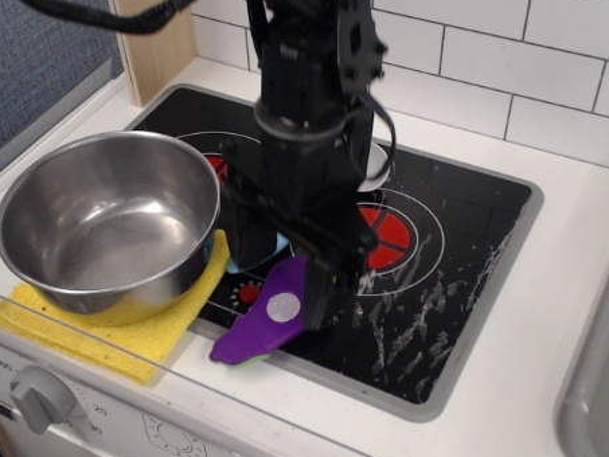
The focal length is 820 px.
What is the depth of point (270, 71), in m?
0.34
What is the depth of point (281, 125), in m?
0.34
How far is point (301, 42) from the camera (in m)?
0.33
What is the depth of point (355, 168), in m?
0.38
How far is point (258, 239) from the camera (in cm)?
43.0
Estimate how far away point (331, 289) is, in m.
0.38
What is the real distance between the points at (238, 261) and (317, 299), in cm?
6.3
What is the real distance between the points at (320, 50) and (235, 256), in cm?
13.9
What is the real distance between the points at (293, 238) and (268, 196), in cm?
2.7
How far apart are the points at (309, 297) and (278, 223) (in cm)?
4.0
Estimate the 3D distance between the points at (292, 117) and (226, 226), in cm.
9.3
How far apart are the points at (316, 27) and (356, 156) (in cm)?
6.7
